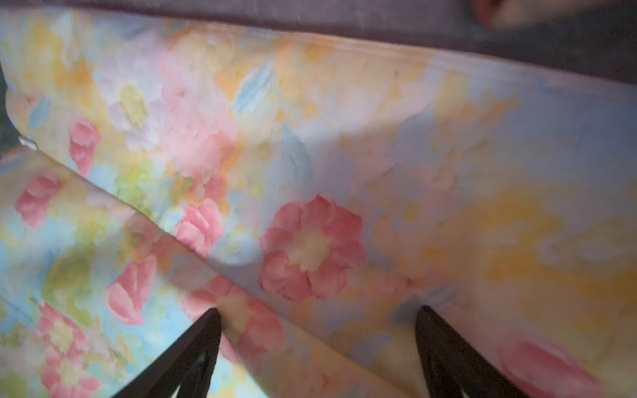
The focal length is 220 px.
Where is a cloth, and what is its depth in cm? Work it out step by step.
Position in the image: (377, 180)
Endpoints: (303, 331), (337, 39)
Size in the image = sqrt((337 - 303)**2 + (331 - 39)**2) = 294 px
True size ~ 12.1 cm
Depth = focal length * true size / size in the image = 220 * 12.1 / 294 = 9.1 cm
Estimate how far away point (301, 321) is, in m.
0.101
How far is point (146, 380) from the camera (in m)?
0.061
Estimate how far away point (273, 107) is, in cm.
10.0
